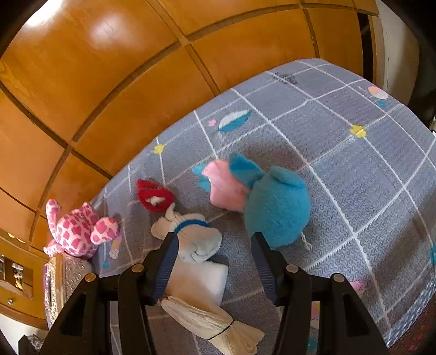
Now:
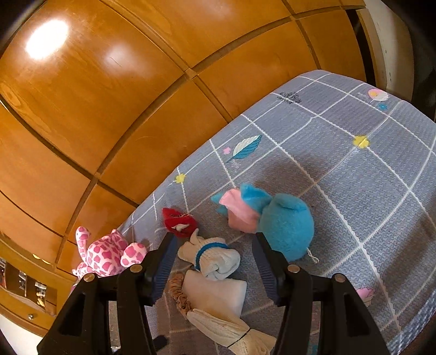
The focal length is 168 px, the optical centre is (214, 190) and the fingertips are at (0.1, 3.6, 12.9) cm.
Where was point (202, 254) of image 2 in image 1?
[179, 231]
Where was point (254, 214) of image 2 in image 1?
[242, 188]
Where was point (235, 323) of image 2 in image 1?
[216, 313]
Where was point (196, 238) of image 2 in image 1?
[172, 214]
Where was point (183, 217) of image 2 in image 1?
[158, 189]
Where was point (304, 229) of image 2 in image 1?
[302, 209]
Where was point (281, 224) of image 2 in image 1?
[277, 201]
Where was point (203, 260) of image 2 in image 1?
[180, 239]
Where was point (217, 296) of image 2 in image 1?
[194, 281]
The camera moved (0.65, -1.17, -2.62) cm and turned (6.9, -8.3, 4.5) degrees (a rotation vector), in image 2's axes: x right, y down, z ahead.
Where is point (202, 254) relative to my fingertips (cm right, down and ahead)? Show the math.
Same point in image 1: (179, 231)
Lens distortion: small
With the camera's turn undone = (179, 231) rotated by (-6.9, 8.3, -4.5) degrees = (207, 254)
Disparity in x = 207 - 202 = 5 px, too small to triangulate
Depth by eye: about 19.7 cm
Right of the camera: about -1.5 cm
Down from the camera: about 7.8 cm
Offset = (right, down, depth) - fingertips = (-1.5, 7.8, 19.7) - (0.1, 3.6, 12.9) = (-1.6, 4.2, 6.8) cm
If I closed now, would that point be between the fingertips? no
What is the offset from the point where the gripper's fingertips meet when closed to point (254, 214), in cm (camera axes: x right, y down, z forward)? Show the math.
Same point in image 1: (242, 188)
Lens distortion: small
With the camera's turn undone = (242, 188) rotated by (-6.9, 8.3, -4.5) degrees = (269, 205)
Disparity in x = 269 - 254 = 15 px
Pixels from centre = 269 - 214 = 55 px
Depth = (focal length * move right - pixels from centre * move ahead) / disparity = (168 * 0.65 - 55 * (-2.62)) / 15 = (109.2 - (-144.1)) / 15 = 253.3 / 15 = 16.9 cm
Right of the camera = (x - centre x) * depth / focal length = (254 - 214) * 16.9 / 168 = 4.0 cm
Down from the camera = (y - centre y) * depth / focal length = (214 - 190) * 16.9 / 168 = 2.4 cm
Offset = (right, down, depth) - fingertips = (4.0, 2.4, 16.9) - (0.1, 3.6, 12.9) = (3.9, -1.2, 4.0) cm
If I closed now, would that point be between the fingertips? no
